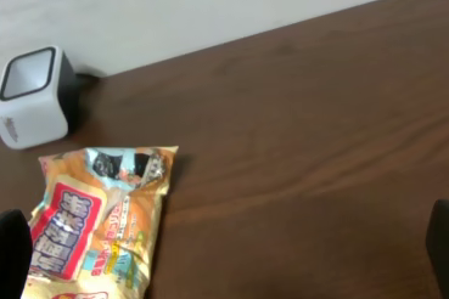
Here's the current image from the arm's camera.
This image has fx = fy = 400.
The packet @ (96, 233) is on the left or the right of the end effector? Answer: left
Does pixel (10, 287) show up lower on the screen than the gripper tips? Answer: yes
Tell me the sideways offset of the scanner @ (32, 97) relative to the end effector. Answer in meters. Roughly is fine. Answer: left: 0.23m
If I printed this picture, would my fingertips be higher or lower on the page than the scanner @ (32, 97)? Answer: lower
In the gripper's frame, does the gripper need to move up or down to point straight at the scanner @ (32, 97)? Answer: down
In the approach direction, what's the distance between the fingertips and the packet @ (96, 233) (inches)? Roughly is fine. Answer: 6in
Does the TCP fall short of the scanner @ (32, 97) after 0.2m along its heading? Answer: yes
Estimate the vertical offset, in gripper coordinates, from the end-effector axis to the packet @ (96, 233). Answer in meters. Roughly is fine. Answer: down: 0.15m
